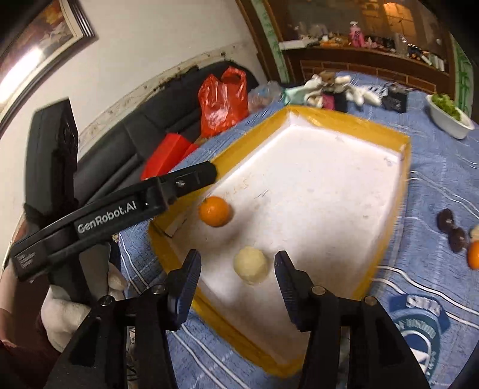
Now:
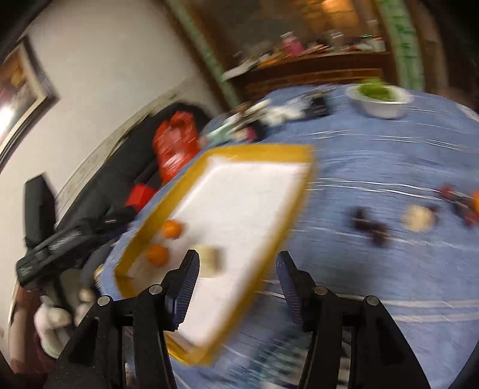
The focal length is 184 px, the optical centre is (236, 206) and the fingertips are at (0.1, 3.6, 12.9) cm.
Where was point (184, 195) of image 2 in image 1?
[256, 147]
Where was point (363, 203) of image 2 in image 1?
[448, 208]
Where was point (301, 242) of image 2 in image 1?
[400, 230]
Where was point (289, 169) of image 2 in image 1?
[383, 152]
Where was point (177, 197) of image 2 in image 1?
[249, 147]
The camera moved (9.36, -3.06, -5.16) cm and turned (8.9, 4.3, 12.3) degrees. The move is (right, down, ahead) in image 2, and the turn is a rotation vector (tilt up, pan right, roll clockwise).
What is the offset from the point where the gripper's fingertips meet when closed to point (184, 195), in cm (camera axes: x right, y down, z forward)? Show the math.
Same point in image 1: (256, 147)
Lens distortion: small
With the camera's turn undone = (256, 147) rotated by (-8.9, -4.3, -12.3) degrees = (232, 176)
Shift in x = 232 - 184 = 48 px
Pixels from centre = 232 - 236 = -4 px
Depth = (focal length × move right - pixels from centre × move ahead) / shift = (184 × 9.36 - (-4) × (-5.16)) / 48 = (1722.24 - 20.64) / 48 = 1701.6 / 48 = 35.4 cm
Right of the camera ≈ -10.3 cm
Down from the camera ≈ -2.2 cm
Offset = (right, down, depth) - fingertips = (-10.3, -2.2, 35.4) - (0.1, 3.6, 12.9) = (-10.4, -5.8, 22.5) cm
Would closing now pinch that exact spot? no
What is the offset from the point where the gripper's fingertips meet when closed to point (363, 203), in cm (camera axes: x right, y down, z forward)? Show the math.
Same point in image 1: (448, 208)
Lens distortion: too large to triangulate
Depth ≈ 18.6 cm
Right of the camera ≈ 15.6 cm
Down from the camera ≈ -0.4 cm
Offset = (right, down, depth) - fingertips = (15.6, -0.4, 18.6) - (0.1, 3.6, 12.9) = (15.5, -4.0, 5.7) cm
Would closing now pinch that exact spot? no
